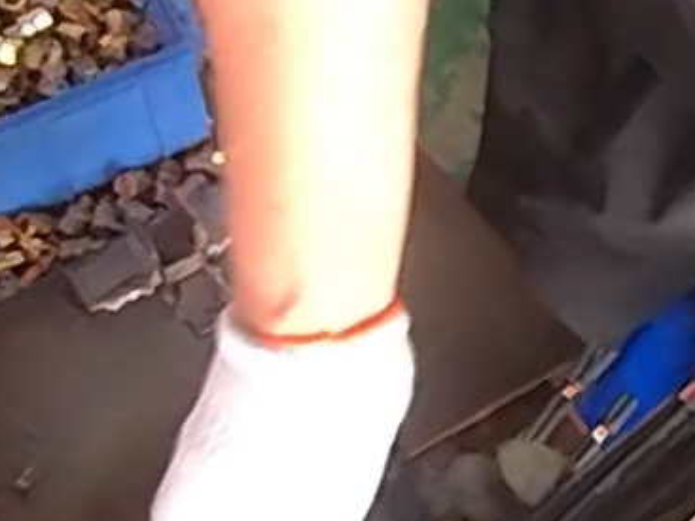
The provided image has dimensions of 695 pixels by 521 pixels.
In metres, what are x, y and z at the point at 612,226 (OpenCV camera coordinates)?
(0.140, -0.019, 0.644)

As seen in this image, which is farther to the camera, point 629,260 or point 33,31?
point 629,260

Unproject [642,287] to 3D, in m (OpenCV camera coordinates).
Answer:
(0.177, 0.015, 0.731)

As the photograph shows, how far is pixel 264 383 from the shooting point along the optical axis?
1.327ft

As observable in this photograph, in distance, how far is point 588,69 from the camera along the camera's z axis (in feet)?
1.966

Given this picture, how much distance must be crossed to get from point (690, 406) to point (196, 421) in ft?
0.557

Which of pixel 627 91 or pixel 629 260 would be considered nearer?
pixel 627 91

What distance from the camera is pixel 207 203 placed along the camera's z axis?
0.617 meters

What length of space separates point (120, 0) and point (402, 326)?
0.297 metres

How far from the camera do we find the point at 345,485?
1.339 ft

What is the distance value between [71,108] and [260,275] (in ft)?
0.746

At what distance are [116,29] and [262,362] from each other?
0.932 ft

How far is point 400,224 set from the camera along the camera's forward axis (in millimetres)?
414

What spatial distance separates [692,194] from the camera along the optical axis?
576 millimetres

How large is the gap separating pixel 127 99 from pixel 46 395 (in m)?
0.148

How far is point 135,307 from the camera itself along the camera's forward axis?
0.598 m

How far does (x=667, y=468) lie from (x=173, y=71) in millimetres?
312

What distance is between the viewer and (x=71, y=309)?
23.51 inches

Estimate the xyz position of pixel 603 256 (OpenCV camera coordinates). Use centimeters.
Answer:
(14.9, -0.3, 70.9)

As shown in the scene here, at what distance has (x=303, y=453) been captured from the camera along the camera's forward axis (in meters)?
0.406
